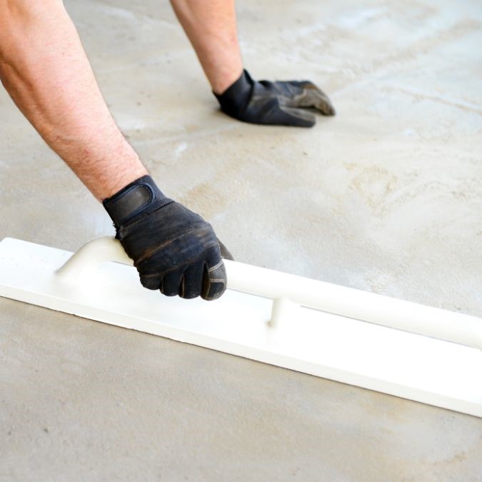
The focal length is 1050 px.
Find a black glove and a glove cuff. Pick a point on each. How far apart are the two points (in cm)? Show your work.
Black glove: pixel (167, 243), depth ≈ 132.6 cm
Glove cuff: pixel (135, 201), depth ≈ 134.8 cm
Difference in the image plane ≈ 6.8 cm
Depth difference = 134.8 − 132.6 = 2.2 cm
Total distance = √(difference in the image plane² + depth difference²) = √(6.8² + 2.2²) = 7.1 cm
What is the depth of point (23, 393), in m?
1.285
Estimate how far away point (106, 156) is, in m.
1.344
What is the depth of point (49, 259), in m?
1.472
